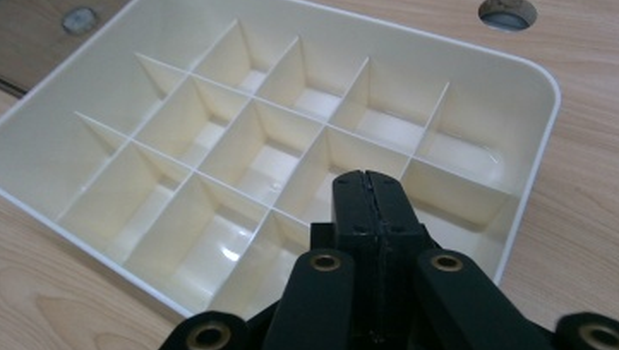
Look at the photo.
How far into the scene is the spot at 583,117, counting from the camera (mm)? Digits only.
262
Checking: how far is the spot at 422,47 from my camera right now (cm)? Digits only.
22
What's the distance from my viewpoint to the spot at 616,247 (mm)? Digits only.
214
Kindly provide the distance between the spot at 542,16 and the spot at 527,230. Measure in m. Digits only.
0.21
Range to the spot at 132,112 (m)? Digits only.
0.31
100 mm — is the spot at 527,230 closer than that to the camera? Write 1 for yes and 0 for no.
0
